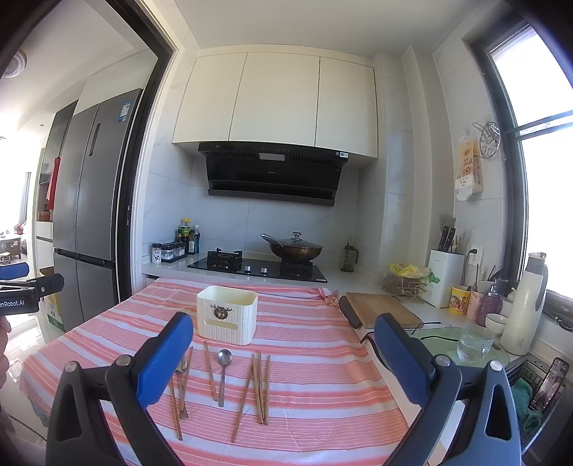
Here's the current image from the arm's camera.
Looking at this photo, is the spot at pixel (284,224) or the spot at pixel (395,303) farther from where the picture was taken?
The spot at pixel (284,224).
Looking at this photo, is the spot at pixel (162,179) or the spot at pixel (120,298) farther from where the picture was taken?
The spot at pixel (162,179).
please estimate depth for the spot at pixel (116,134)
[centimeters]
About 88.7 centimeters.
